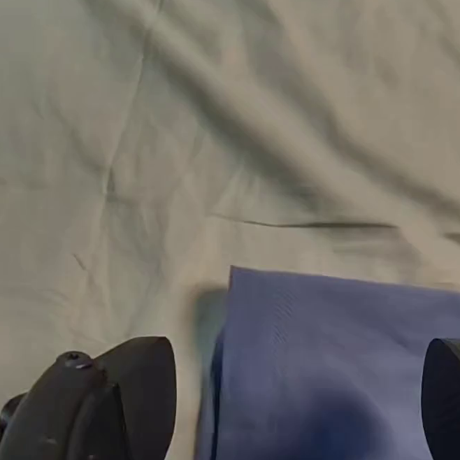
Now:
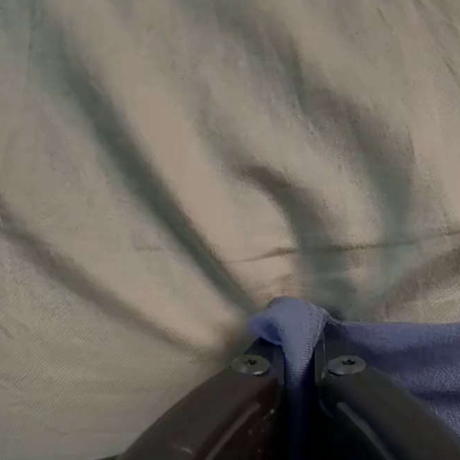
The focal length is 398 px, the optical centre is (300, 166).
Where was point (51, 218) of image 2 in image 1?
[155, 194]
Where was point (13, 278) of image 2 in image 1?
[117, 229]
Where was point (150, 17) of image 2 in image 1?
[234, 80]
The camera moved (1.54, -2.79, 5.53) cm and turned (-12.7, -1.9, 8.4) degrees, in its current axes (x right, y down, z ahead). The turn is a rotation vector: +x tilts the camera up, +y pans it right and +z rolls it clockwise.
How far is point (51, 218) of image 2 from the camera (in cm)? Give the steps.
Same point in image 1: (155, 194)
Lens distortion: too large to triangulate
Depth ≈ 9.2 cm
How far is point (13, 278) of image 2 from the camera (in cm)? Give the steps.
Same point in image 1: (117, 229)
Lens distortion: too large to triangulate
Depth ≈ 8.5 cm
